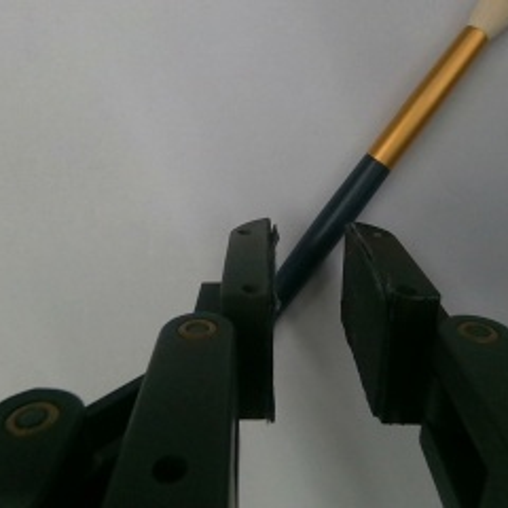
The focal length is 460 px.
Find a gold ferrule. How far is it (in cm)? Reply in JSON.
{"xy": [422, 102], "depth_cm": 11.2}
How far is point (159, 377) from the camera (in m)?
0.06
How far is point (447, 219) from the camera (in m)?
0.12
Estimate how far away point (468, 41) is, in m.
0.11
